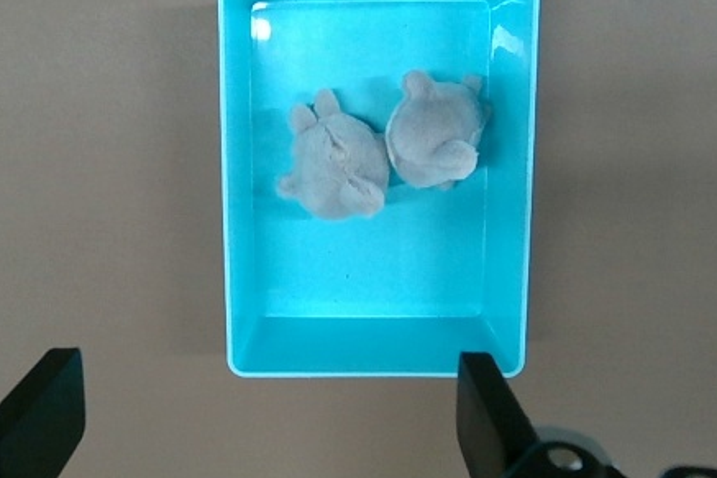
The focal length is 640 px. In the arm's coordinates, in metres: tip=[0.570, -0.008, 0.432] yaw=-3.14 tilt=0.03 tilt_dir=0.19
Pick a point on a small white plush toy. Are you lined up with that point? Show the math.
Small white plush toy: pixel (340, 178)
Spot straight below the gripper: (310, 181)
Error right in the image ~ 0.025 m
Error up in the image ~ 0.003 m
Image right, in the arm's axes = (cos(yaw), sin(yaw)) = (cos(-3.14), sin(-3.14)) = (-1.000, -0.002)
Image up, in the arm's axes = (-sin(yaw), cos(yaw)) = (0.002, -1.000)
Move = error right * image right + error up * image up = 0.025 * (-1.000, -0.002) + 0.003 * (0.002, -1.000) = (-0.025, -0.003) m
Target = tip + move = (0.570, -0.008) + (-0.025, -0.003) = (0.545, -0.011) m
Distance to move = sqrt((-0.025)**2 + (-0.003)**2) = 0.025 m
Lined up (within 0.02 m)? 0.025 >= 0.02, so no
